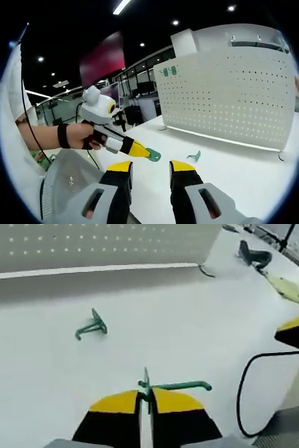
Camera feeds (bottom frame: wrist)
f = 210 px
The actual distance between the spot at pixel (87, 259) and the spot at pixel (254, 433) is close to 42cm.
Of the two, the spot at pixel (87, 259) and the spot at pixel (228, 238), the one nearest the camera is the spot at pixel (87, 259).
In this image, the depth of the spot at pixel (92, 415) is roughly 8cm.
